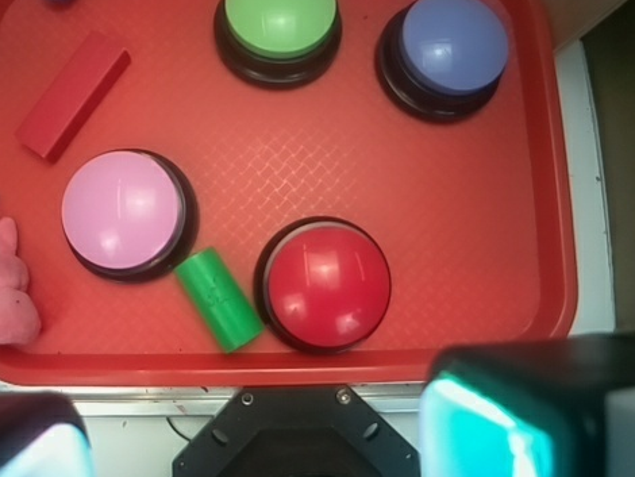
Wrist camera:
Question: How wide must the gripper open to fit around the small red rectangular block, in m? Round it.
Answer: 0.03 metres.

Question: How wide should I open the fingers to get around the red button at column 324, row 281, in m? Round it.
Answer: 0.08 metres.

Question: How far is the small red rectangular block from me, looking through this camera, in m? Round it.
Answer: 0.29 metres.

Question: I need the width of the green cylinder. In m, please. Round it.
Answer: 0.03 metres.

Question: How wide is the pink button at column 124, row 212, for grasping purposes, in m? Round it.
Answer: 0.07 metres.

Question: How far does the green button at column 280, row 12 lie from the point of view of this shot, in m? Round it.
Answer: 0.27 metres.

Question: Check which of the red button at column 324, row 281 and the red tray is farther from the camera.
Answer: The red tray.

